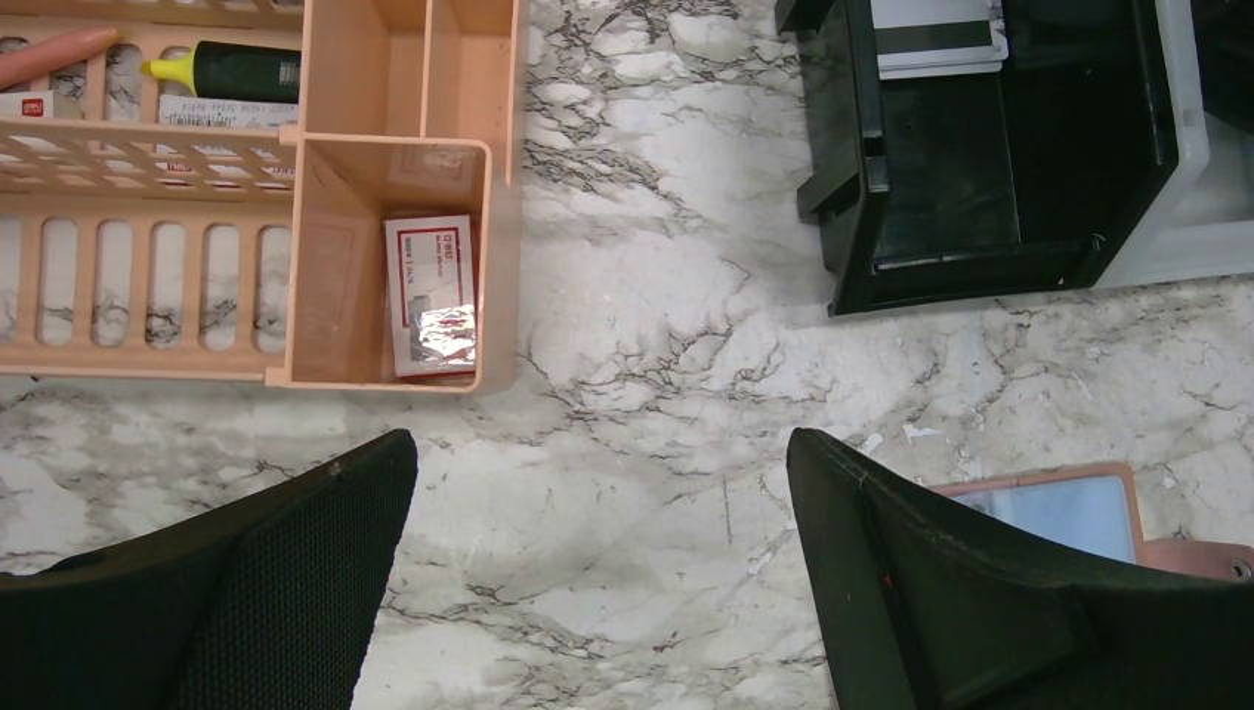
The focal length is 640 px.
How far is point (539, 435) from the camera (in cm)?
29.8
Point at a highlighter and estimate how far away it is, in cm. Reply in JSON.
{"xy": [237, 73], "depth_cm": 27.6}
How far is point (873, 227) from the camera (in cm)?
24.4
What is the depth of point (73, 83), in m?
0.290
